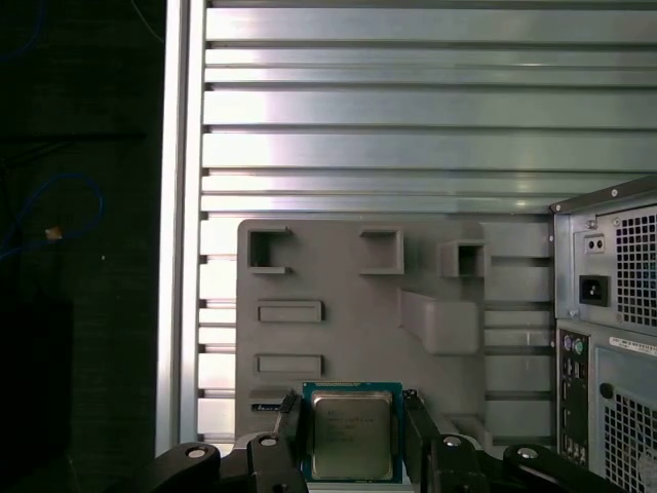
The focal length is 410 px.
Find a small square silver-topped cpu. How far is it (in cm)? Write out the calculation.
Pixel: (352, 421)
Endpoints: (313, 435), (392, 435)
Size in the image = 392 - 313 = 79 px
True size ≈ 2.7 cm
Distance from the camera = focal length × true size / size in the image = 410 × 2.7 / 79 = 14.0 cm
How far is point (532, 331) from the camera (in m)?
0.362
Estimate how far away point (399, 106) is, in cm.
37.1
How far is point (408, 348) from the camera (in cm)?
35.5
